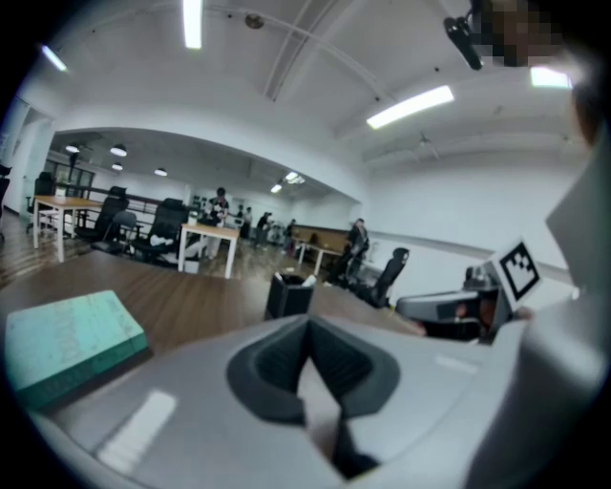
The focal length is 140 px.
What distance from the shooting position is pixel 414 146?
1.91m

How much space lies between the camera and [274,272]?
3038mm

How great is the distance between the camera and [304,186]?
5.95 metres

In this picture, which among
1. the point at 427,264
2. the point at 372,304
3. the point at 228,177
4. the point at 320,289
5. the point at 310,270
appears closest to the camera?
the point at 320,289

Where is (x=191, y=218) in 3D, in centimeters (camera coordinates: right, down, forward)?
(-162.4, -37.5, 169.6)

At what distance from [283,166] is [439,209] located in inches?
116.34

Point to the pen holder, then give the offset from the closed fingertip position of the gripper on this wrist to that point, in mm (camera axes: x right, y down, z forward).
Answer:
[288, 295], offset (-51, 68, 220)

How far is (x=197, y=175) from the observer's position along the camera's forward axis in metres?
4.39

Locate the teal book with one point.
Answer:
(67,345)

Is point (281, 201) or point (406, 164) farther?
point (281, 201)

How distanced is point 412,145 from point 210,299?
11.380ft

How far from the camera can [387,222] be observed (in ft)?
9.60

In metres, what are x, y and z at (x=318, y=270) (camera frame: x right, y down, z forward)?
(0.327, 0.733, 4.002)

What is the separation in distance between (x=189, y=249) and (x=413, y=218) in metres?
4.58

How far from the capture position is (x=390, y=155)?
97.42 inches

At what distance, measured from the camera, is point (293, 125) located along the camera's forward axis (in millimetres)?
2292

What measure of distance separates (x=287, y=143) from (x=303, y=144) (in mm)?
317

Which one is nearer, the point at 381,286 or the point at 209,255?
the point at 381,286

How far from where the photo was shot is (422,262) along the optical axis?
7.416 ft
